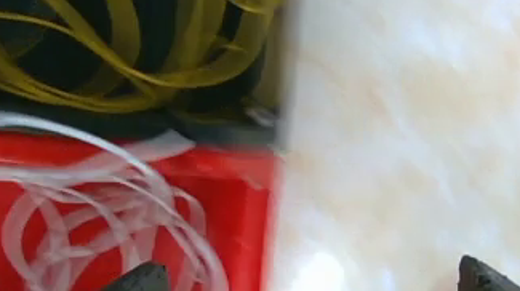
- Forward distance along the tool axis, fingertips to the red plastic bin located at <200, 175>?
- 8.5 cm
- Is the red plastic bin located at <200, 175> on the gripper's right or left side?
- left
